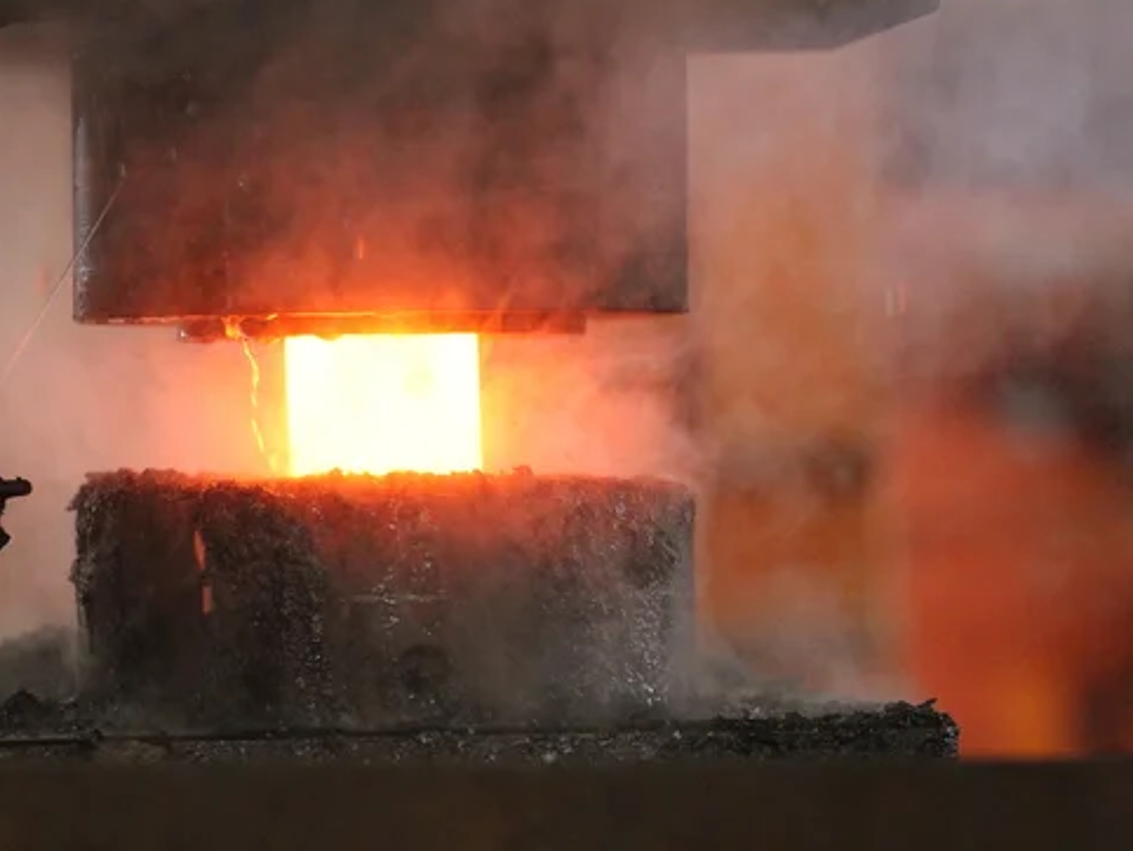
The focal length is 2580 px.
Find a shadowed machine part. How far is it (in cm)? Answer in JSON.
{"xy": [386, 600], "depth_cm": 212.0}
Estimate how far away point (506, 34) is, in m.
2.181
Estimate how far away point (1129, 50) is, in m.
2.520
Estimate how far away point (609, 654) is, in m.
2.140
